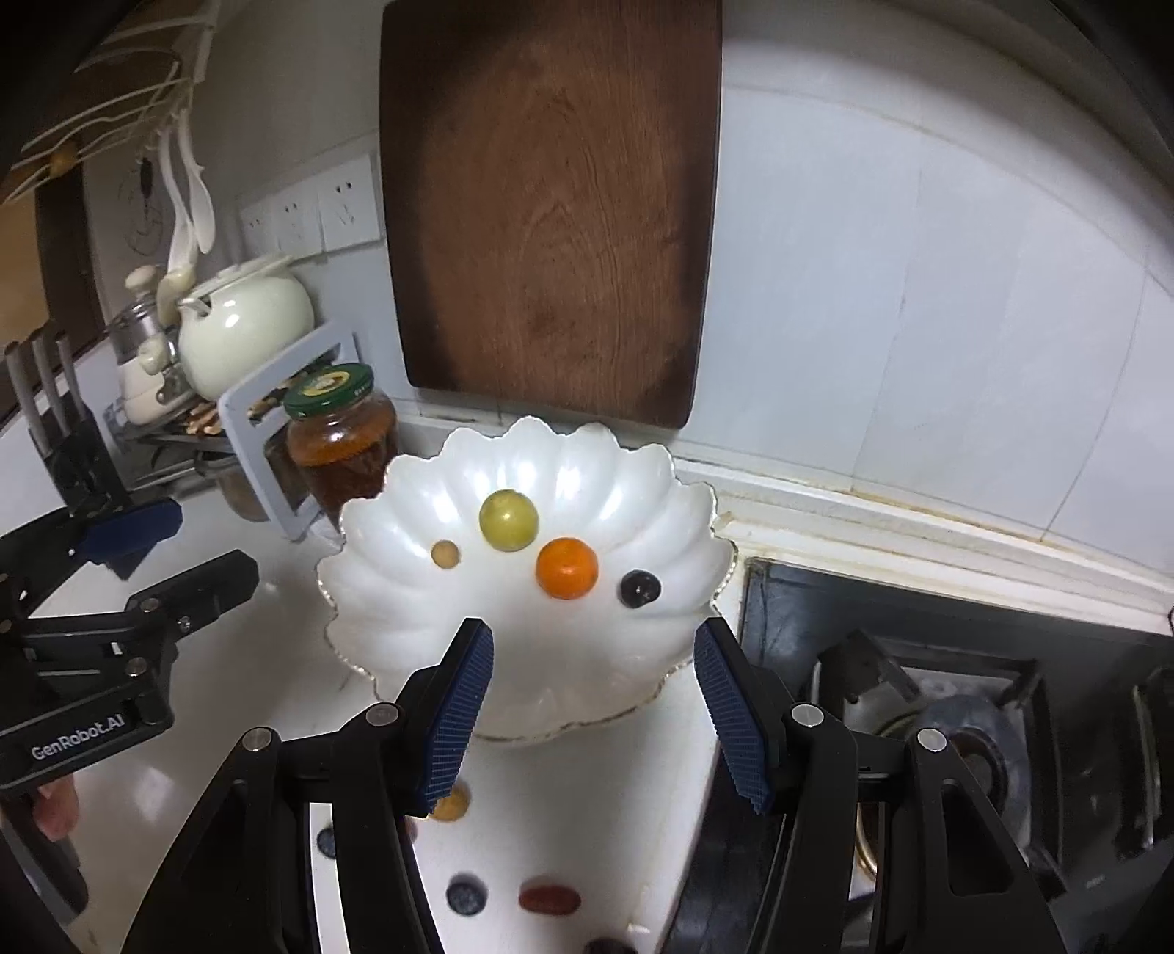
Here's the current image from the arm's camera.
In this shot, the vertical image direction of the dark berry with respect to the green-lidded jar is down.
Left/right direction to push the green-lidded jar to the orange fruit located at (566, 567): right.
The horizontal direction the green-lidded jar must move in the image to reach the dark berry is right.
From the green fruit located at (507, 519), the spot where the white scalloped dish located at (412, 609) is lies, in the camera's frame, 70 mm to the left, 67 mm down and 30 mm back.
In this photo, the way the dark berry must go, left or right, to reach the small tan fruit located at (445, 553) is left.
